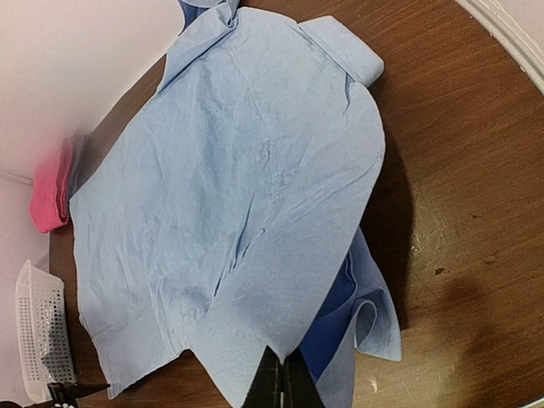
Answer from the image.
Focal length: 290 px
Relative to the camera, the spot at pixel (483, 297) sits at a depth of 182 mm.
Of the spot at pixel (464, 362) and the spot at pixel (78, 200), the lower depth value goes to the spot at pixel (464, 362).
The distance from the camera to the spot at pixel (246, 10) comes out to 384 mm.
Relative to the camera, the spot at pixel (93, 253) sits at a depth of 494 mm.
